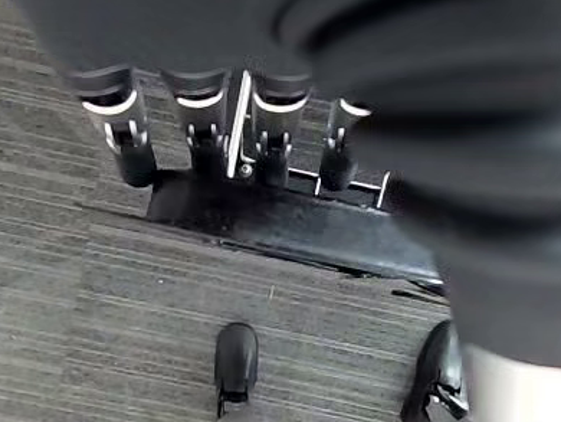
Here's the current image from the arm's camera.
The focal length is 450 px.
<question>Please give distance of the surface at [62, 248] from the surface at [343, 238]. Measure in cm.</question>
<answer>around 63.8 cm</answer>
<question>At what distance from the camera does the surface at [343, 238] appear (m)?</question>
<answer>around 0.149 m</answer>
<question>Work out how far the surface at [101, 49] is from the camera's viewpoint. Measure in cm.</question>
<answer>around 9.7 cm</answer>
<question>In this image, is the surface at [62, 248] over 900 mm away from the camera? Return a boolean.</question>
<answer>false</answer>
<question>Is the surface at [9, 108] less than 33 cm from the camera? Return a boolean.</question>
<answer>false</answer>
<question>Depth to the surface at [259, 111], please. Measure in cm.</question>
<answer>around 15.7 cm</answer>
